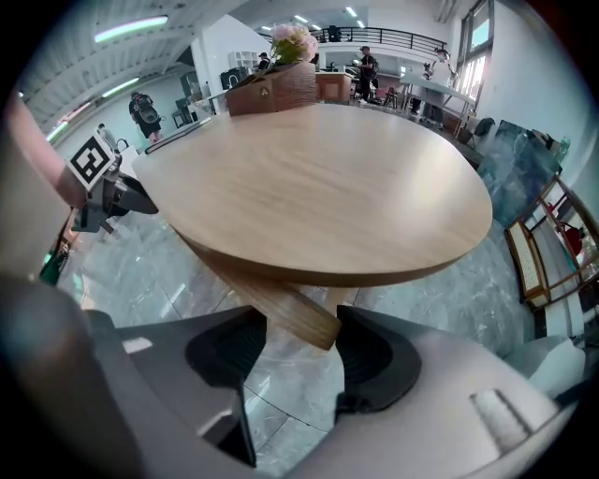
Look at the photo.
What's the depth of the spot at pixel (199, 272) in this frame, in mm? 503
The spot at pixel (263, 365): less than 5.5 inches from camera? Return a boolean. false
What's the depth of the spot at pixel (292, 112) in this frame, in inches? 6.8
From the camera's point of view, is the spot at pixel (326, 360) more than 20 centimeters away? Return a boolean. true
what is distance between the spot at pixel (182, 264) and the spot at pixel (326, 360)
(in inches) 27.1
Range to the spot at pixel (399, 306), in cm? 40.1
